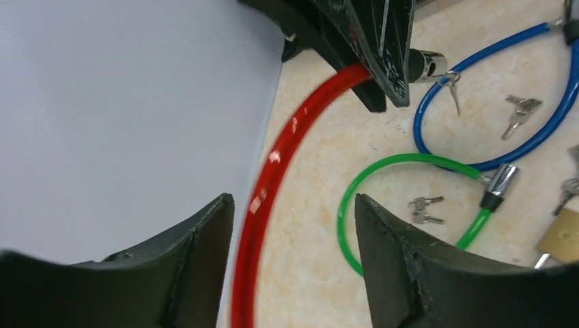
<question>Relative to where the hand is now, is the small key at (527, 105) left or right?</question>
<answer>right</answer>
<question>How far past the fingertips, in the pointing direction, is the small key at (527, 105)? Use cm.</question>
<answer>20.6 cm</answer>
